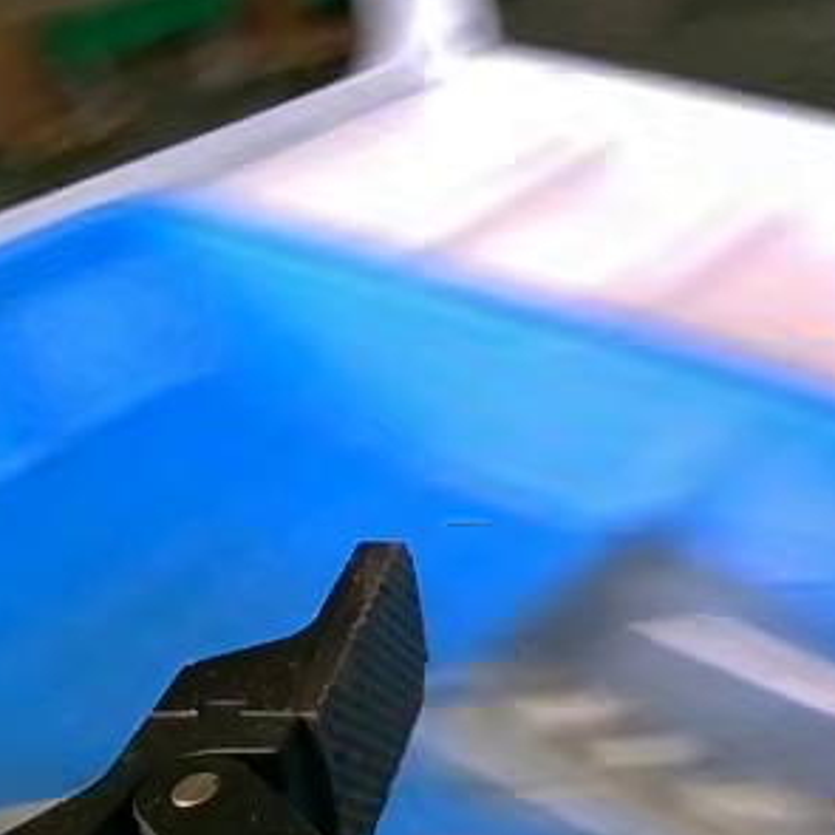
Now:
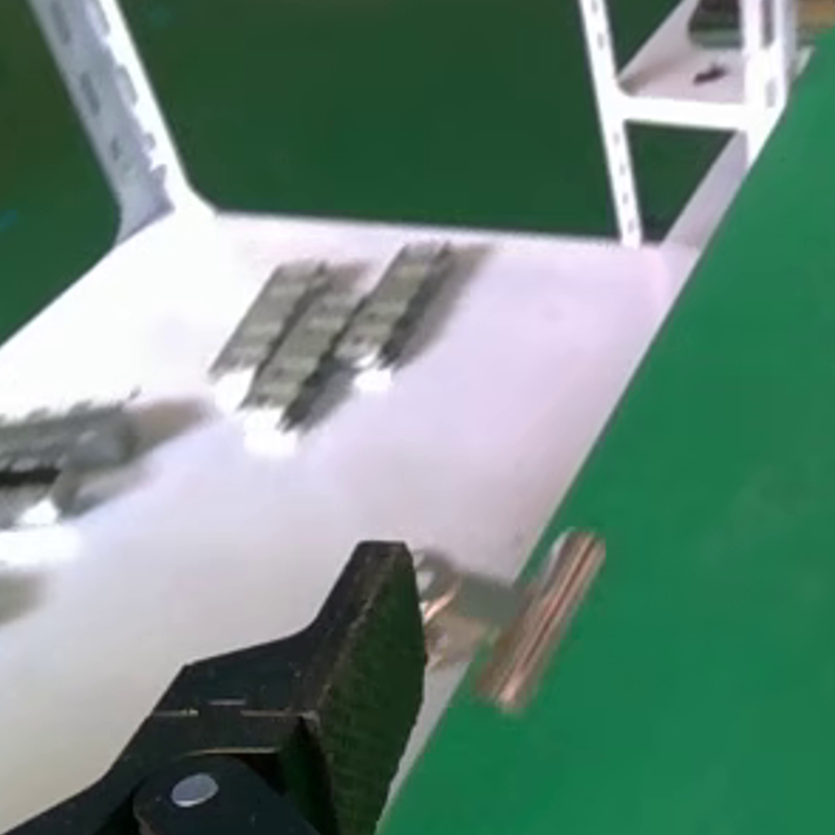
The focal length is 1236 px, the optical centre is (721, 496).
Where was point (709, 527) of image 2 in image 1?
out of view
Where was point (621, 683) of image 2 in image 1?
out of view
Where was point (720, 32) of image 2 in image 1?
out of view
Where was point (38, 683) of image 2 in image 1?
out of view
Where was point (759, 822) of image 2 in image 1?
out of view
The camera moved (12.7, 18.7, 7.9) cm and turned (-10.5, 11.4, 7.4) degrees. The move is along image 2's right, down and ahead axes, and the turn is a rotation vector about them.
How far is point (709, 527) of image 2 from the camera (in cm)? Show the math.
In image 1: out of view, so can't triangulate
Depth by eye ~ 44.1 cm
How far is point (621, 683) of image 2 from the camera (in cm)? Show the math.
In image 1: out of view, so can't triangulate
Depth by eye ~ 39.3 cm
